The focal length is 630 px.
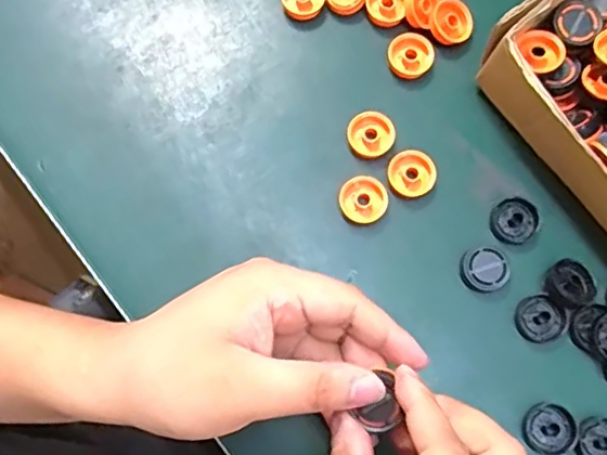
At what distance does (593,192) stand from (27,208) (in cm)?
60.8

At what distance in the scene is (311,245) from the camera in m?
0.34

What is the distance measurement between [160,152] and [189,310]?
4.66 inches

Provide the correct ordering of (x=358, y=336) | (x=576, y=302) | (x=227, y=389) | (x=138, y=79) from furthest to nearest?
(x=138, y=79) > (x=576, y=302) > (x=358, y=336) > (x=227, y=389)

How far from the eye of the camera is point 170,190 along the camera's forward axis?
1.147 ft

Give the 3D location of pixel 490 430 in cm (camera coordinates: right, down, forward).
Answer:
(7.4, 8.1, 24.8)

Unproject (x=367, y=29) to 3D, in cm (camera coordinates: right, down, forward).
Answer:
(3.8, -11.8, 37.2)

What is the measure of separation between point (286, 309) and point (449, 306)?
0.368ft

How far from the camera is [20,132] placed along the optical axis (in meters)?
0.36

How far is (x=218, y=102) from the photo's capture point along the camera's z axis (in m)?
0.36

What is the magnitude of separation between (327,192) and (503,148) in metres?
0.10

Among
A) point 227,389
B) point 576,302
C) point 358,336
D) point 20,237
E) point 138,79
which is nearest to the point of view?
point 227,389

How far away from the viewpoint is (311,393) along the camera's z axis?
25.4 cm

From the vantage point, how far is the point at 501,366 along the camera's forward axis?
33.0 cm

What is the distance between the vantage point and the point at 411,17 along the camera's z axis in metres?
0.36

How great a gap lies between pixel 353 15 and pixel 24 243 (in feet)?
1.59

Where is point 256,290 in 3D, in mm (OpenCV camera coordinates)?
(-20, 27, 264)

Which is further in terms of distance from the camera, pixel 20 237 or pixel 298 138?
pixel 20 237

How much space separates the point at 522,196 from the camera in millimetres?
343

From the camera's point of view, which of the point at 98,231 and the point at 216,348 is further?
the point at 98,231

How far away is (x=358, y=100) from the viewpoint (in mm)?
362

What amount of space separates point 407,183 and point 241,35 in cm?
13.2

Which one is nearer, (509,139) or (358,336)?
(358,336)
